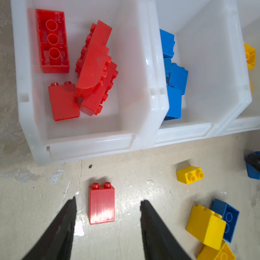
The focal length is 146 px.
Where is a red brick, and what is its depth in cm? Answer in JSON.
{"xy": [101, 209], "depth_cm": 17.9}
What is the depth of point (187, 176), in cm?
21.5
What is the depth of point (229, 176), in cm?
26.1
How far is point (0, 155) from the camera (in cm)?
16.8
